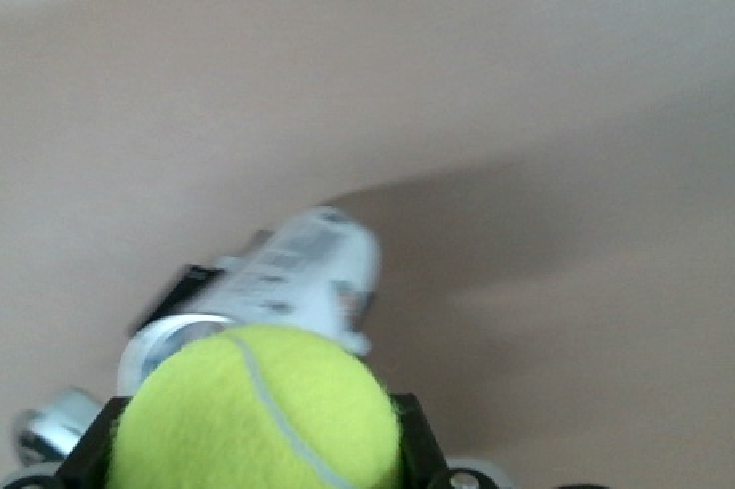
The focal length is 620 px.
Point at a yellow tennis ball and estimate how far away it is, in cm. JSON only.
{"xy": [256, 464], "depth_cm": 11.4}
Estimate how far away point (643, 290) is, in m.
0.385
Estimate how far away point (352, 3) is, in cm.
40.2
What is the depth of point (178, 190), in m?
0.464
